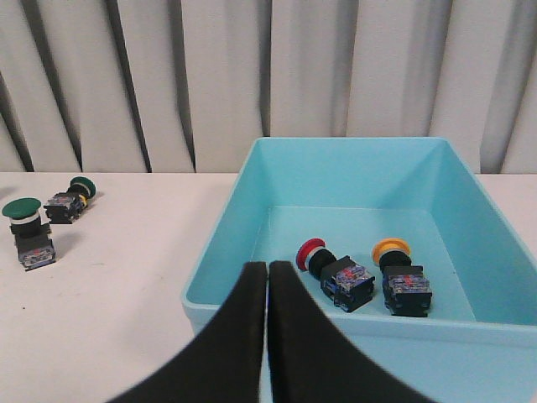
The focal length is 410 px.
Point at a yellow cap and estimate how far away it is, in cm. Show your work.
Position in the image: (388, 243)
Opposite edges: (372, 254), (407, 244)
Apparent size = sqrt((407 - 372)^2 + (254 - 244)^2) = 36 px
Actual size: about 3.7 cm
Depth = focal length * actual size / apparent size = 410 * 3.7 / 36 = 42.1 cm
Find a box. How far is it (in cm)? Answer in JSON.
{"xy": [347, 192], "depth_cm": 55.5}
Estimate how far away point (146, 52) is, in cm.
59.4
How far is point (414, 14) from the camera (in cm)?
53.2
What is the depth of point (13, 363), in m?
0.364
